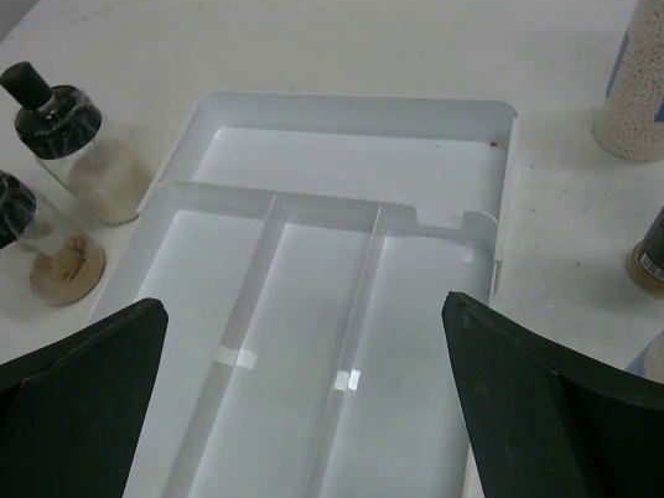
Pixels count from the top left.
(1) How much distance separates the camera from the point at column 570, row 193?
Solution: Roughly 13.9in from the viewpoint.
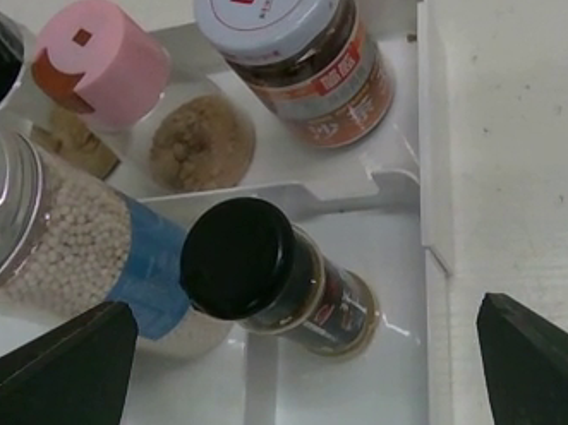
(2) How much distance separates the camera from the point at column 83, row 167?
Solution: Roughly 14.8in from the viewpoint.
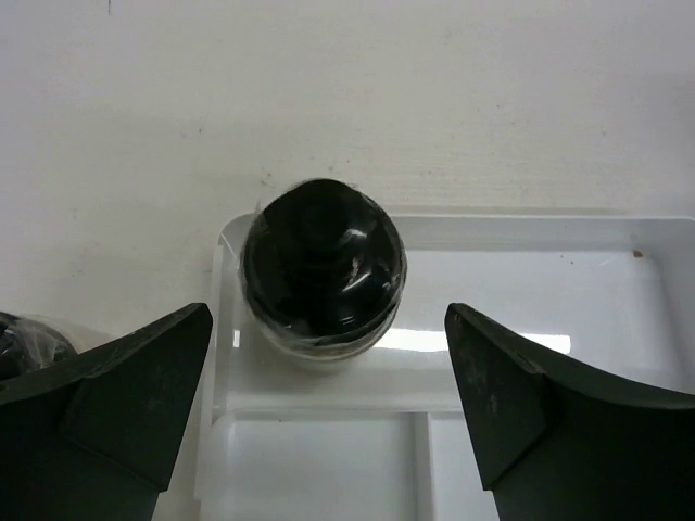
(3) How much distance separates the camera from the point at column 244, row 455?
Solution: Roughly 8.7in from the viewpoint.
